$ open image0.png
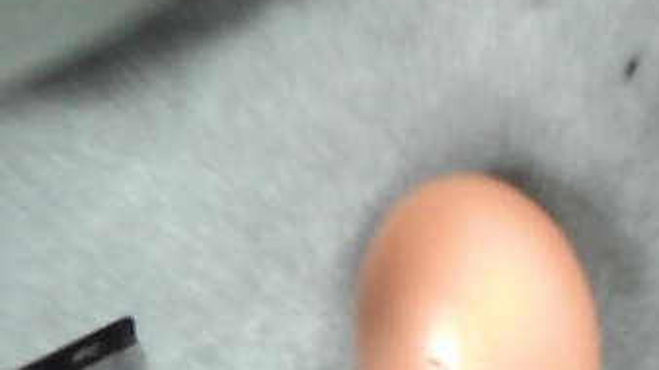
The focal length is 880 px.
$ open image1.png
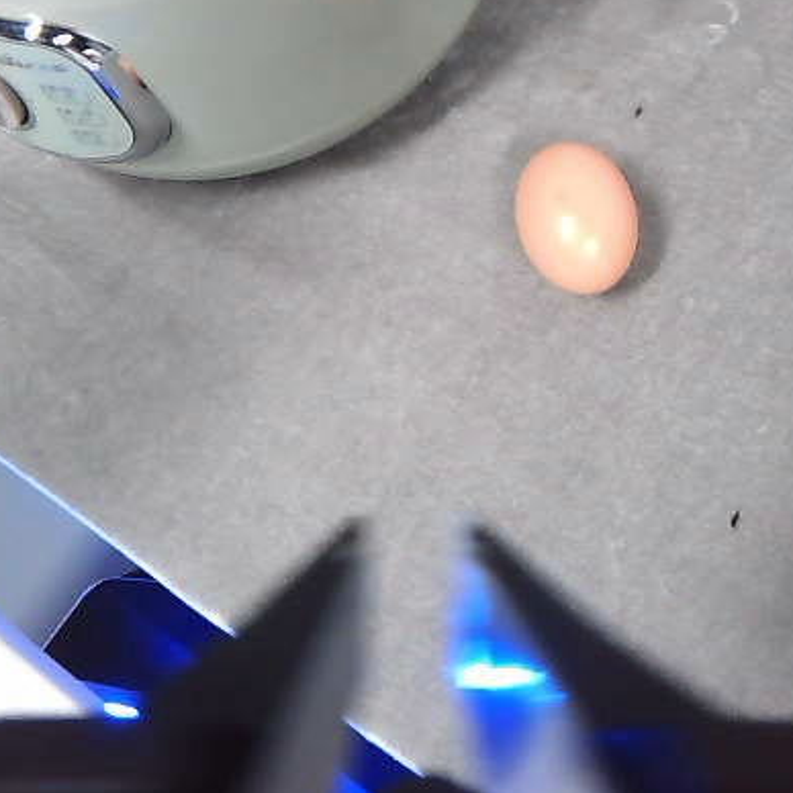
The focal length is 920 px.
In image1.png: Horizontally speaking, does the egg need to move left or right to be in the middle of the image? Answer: left
